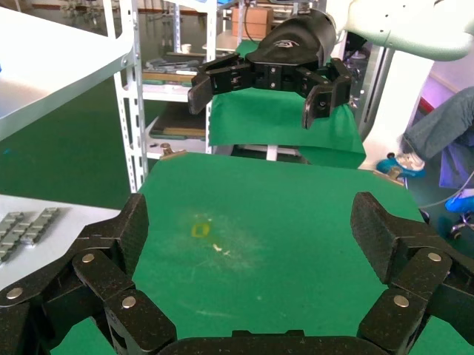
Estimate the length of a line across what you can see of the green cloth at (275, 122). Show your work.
True span ≈ 63.5 cm
Endpoints: (212, 110), (360, 139)
Apparent span = √((360 - 212)² + (139 - 110)²) = 151 px
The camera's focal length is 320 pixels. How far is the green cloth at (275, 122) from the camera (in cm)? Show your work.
Depth = focal length · true span / apparent span = 320 · 63.5 / 151 = 134.6 cm
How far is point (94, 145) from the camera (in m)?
2.460
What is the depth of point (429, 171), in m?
2.243
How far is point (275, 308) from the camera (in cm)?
46.0
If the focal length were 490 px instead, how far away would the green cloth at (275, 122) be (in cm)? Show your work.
Depth = focal length · true span / apparent span = 490 · 63.5 / 151 = 206.1 cm
